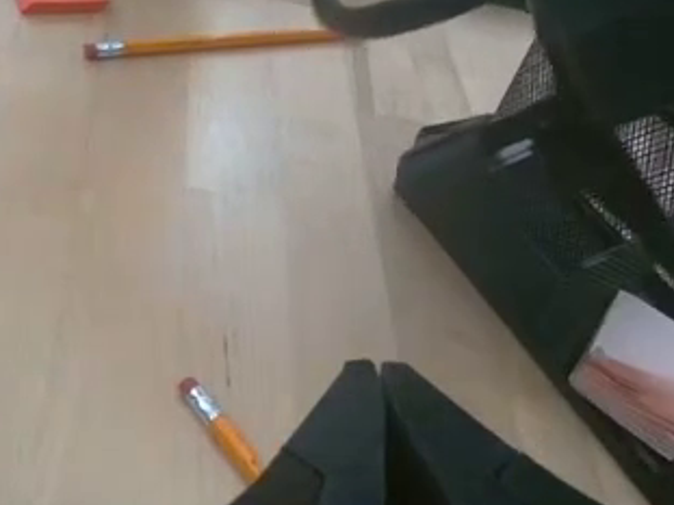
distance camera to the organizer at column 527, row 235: 13 inches
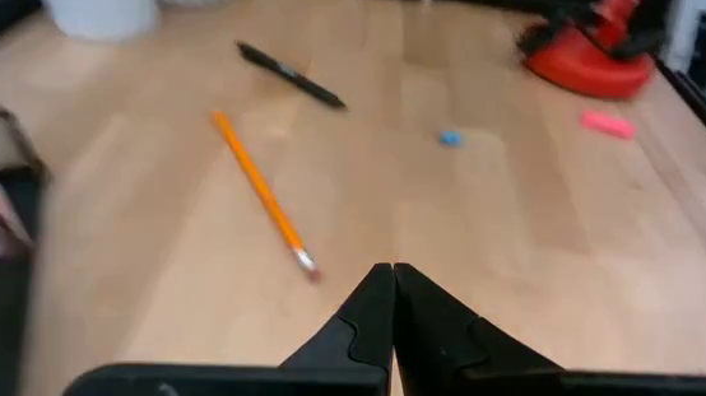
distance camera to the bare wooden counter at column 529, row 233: 12 inches
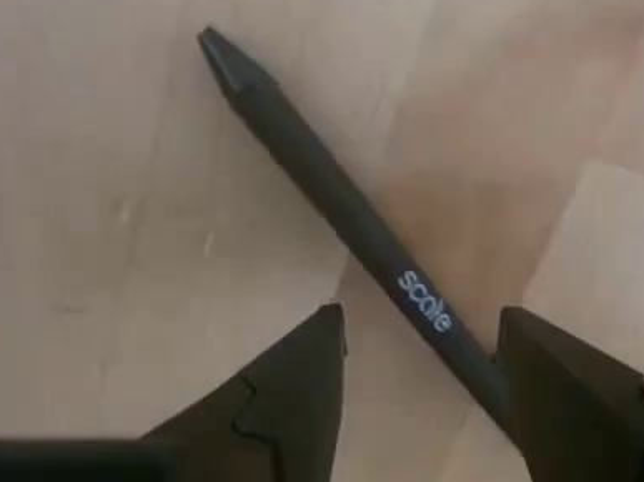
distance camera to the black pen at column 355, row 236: 5 inches
